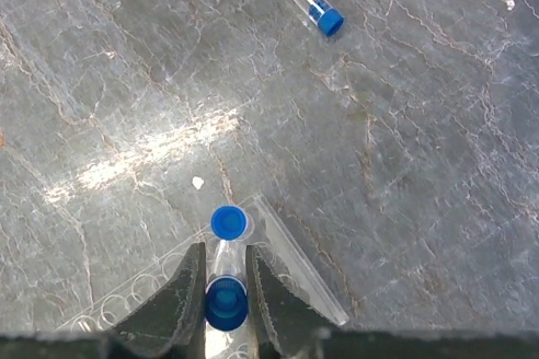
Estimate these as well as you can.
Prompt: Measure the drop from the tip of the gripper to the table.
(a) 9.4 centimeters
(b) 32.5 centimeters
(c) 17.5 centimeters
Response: (a)

